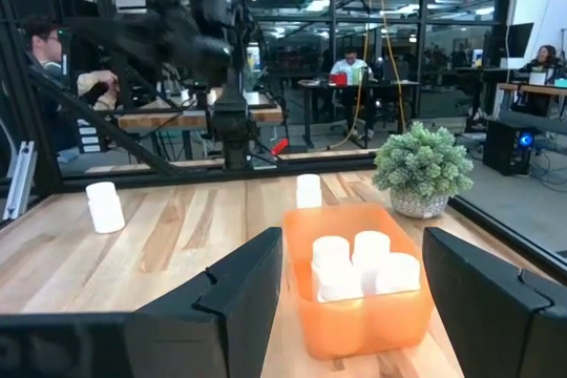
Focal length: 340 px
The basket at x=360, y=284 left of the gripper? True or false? False.
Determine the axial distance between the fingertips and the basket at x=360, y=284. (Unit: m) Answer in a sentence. Along where the gripper points, the separation between its tips and the basket at x=360, y=284 is 0.168 m.
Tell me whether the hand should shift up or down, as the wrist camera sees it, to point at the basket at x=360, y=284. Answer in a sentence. To point straight at the basket at x=360, y=284, the robot's hand shifts in its camera picture down.
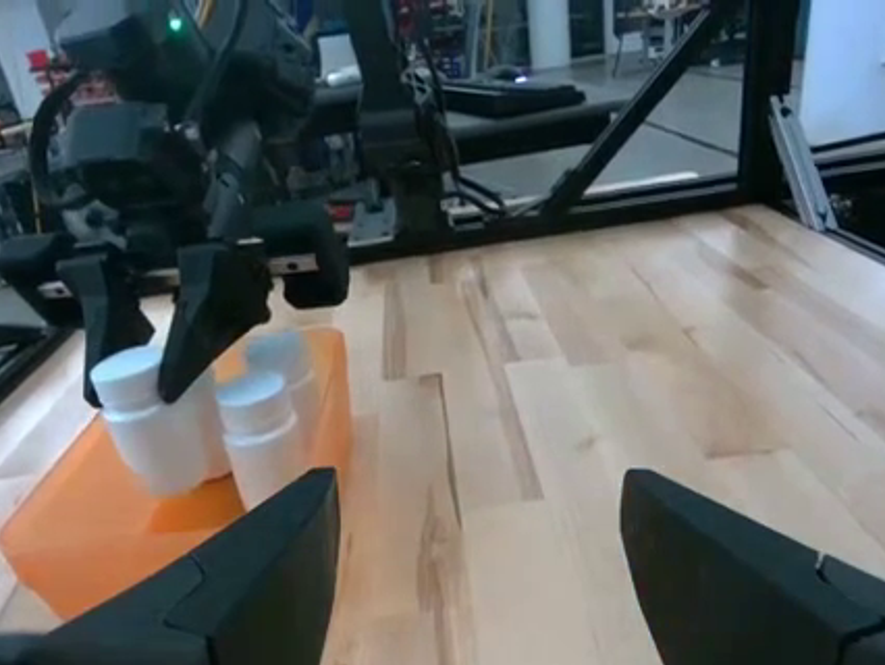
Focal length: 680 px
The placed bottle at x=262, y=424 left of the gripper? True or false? True.
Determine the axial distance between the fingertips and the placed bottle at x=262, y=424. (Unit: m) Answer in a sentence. Along where the gripper points, the separation between its tips and the placed bottle at x=262, y=424 is 0.208 m.
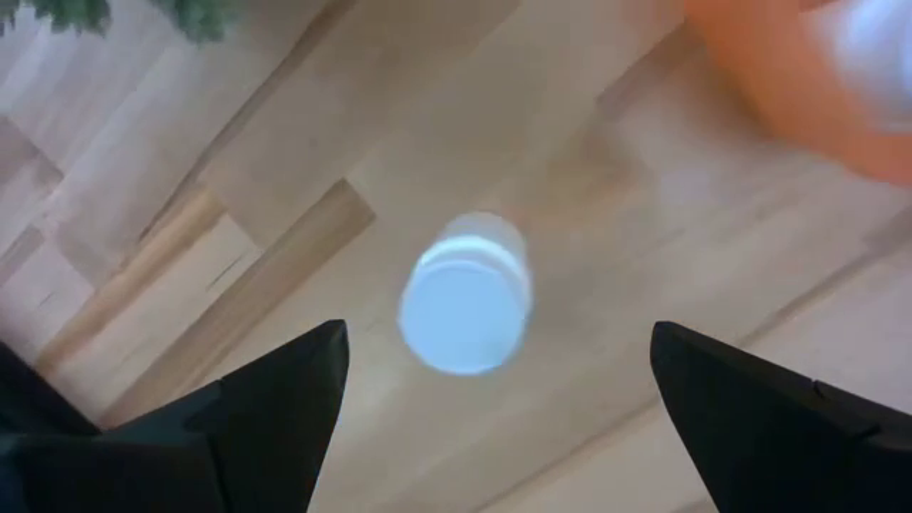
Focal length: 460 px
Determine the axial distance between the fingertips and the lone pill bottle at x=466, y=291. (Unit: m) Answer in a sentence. Along where the gripper points, the separation between its tips and the lone pill bottle at x=466, y=291 is 0.023 m.
